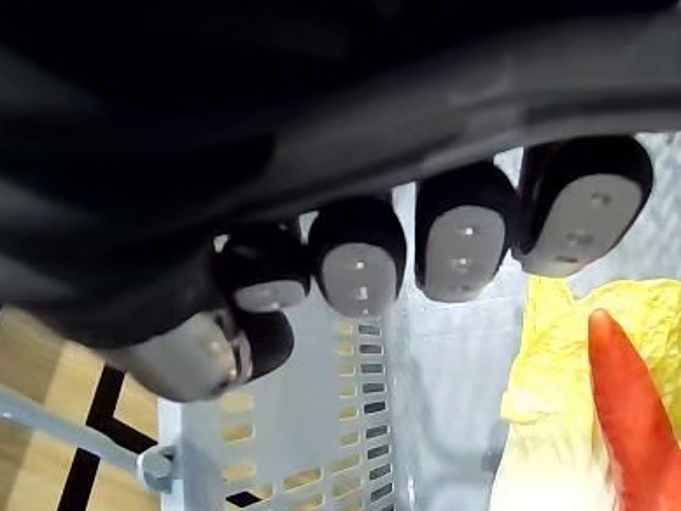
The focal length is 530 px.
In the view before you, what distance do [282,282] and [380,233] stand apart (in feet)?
0.062

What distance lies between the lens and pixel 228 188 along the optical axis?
6.2cm

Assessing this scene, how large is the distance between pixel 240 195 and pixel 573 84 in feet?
0.127

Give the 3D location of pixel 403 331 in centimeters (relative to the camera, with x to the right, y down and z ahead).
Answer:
(4.4, 5.3, 36.4)

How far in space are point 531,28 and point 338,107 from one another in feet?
0.072

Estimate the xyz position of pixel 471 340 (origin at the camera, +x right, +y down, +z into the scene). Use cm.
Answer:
(8.7, 5.6, 34.2)

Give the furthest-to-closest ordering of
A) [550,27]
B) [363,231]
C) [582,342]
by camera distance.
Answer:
[582,342] → [363,231] → [550,27]

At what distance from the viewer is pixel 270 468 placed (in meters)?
0.239

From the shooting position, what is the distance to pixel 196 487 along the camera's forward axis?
0.200 m

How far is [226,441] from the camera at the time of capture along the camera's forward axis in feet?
0.717

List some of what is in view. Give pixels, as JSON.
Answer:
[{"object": "cabbage", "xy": [561, 490]}, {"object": "carrot", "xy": [657, 454]}]

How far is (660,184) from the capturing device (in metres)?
0.303

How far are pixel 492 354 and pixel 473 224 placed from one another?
0.893ft

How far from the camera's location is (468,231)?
84mm

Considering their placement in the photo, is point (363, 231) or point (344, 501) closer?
point (363, 231)

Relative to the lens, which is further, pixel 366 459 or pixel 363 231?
pixel 366 459

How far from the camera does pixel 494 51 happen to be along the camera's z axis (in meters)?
0.058

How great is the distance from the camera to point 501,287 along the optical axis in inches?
13.35
